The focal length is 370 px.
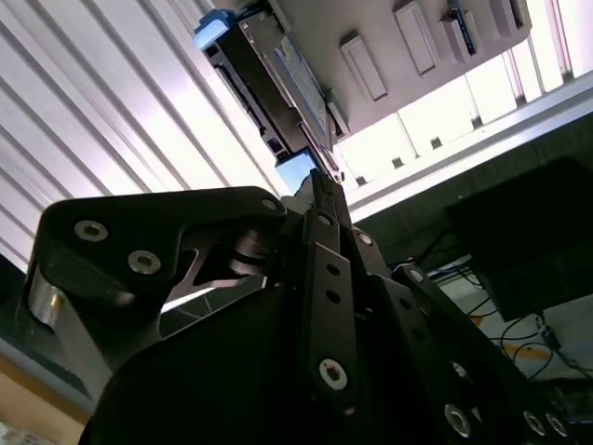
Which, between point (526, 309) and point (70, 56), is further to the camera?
point (526, 309)

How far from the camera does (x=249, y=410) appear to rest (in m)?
0.062

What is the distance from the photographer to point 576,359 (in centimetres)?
160.8

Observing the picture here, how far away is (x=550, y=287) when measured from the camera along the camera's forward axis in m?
1.056

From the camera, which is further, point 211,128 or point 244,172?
point 244,172

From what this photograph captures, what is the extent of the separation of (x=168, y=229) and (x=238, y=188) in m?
0.034

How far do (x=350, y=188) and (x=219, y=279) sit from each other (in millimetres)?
284

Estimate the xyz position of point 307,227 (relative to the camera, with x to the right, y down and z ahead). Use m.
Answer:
(0.003, 0.002, 0.117)

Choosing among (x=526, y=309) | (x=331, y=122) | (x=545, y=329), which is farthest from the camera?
(x=545, y=329)

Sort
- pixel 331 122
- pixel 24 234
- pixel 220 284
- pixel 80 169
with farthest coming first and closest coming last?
pixel 24 234, pixel 80 169, pixel 331 122, pixel 220 284

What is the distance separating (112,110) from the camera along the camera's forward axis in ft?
1.126

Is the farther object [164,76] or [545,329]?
[545,329]

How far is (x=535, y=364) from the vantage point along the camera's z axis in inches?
64.03

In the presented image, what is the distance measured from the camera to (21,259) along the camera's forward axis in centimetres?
43.9

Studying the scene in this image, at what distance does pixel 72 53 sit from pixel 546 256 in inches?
44.90

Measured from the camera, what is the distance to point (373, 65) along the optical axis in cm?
30.3

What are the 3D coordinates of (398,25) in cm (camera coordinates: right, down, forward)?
(7.9, -15.3, 28.3)

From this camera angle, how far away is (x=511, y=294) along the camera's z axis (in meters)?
1.083

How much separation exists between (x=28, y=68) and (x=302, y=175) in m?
0.296

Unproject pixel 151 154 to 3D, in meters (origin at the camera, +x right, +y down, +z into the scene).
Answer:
(-0.145, -0.068, 0.366)

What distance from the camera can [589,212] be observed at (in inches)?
39.22

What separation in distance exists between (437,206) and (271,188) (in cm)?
104.2

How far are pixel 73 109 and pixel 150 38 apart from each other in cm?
10.5
